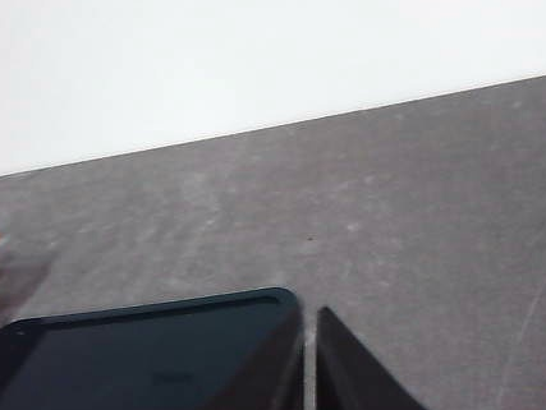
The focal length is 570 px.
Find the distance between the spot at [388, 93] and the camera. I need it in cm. ~72.6 cm
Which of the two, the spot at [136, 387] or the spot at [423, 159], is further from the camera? The spot at [423, 159]
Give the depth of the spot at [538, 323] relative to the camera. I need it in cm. ~36.1 cm
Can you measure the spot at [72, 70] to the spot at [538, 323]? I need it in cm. ~64.7 cm
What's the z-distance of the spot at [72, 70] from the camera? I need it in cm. ~77.2 cm
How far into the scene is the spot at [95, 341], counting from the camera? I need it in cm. ~46.7 cm
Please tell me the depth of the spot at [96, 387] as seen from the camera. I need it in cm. ~42.0 cm
